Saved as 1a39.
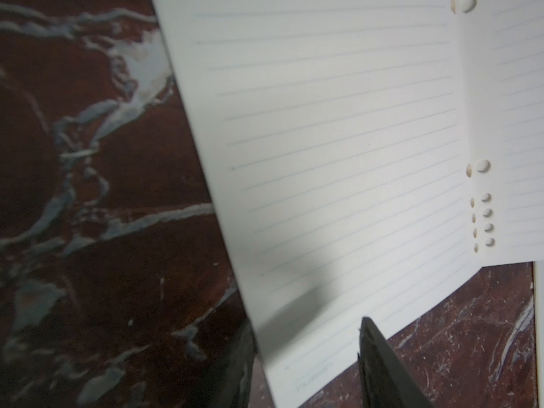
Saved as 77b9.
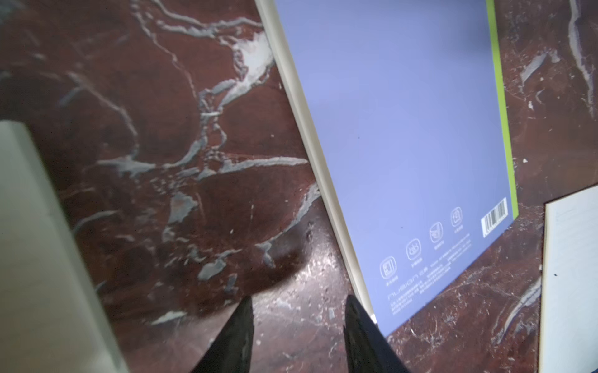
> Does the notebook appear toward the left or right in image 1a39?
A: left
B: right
B: right
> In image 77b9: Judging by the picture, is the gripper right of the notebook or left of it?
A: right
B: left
B: left
